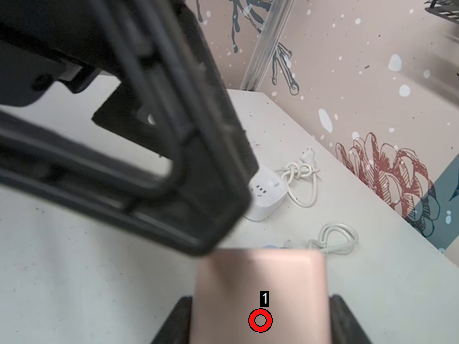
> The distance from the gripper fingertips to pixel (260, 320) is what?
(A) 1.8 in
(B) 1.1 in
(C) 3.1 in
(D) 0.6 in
(D) 0.6 in
